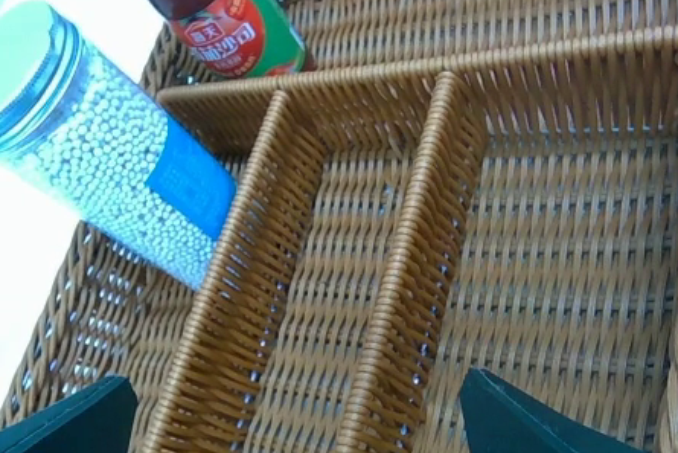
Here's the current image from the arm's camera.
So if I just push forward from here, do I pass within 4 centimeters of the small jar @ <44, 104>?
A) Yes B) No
B) No
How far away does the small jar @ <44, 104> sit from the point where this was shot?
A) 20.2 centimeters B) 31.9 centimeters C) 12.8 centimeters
A) 20.2 centimeters
